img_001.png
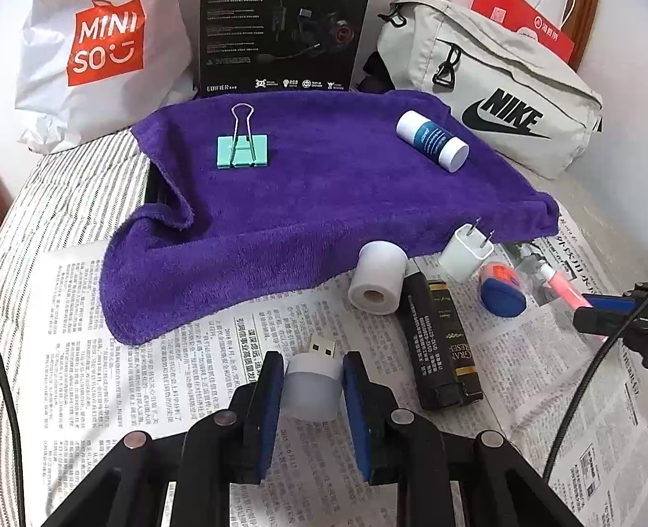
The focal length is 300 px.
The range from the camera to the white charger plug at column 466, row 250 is 7.1 inches.
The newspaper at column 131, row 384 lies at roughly 4.7 inches from the camera.
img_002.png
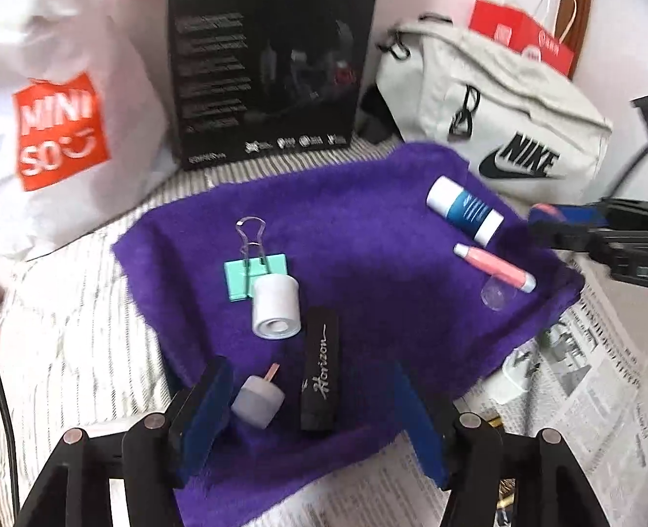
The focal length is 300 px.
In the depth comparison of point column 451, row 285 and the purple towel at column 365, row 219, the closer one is point column 451, row 285.
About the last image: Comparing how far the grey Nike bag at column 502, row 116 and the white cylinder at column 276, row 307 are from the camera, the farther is the grey Nike bag.
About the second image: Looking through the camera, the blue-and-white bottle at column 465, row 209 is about 10.2 inches away.
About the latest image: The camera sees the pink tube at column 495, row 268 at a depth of 9.4 inches.
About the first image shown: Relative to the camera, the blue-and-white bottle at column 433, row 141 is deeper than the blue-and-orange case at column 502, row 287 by 3.9 inches.
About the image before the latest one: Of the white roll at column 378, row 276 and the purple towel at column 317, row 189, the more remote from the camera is the purple towel.
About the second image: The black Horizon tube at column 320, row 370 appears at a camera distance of 6.4 inches.
